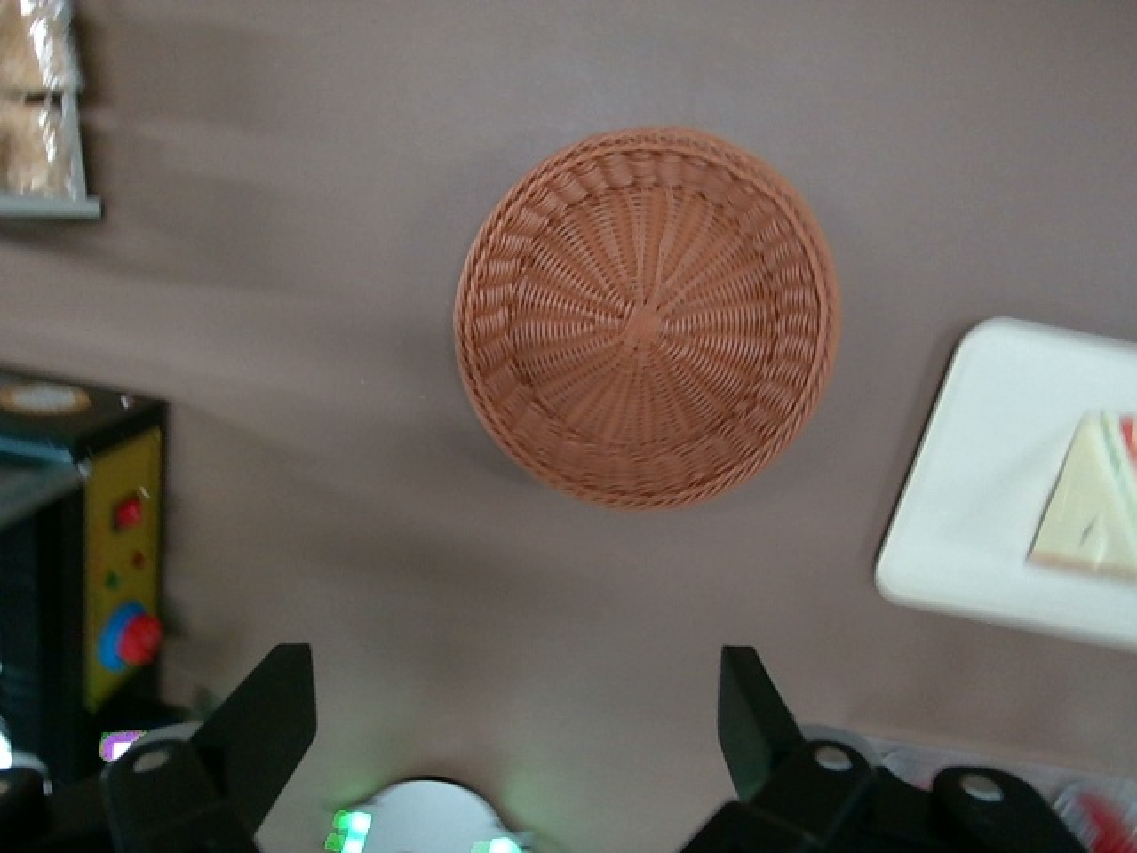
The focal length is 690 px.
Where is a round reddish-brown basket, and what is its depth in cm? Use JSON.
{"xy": [649, 318], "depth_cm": 56.5}
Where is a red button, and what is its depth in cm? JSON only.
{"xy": [139, 640], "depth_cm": 61.0}
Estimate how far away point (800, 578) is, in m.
0.649
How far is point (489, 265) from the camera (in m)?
0.527
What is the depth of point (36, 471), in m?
0.482
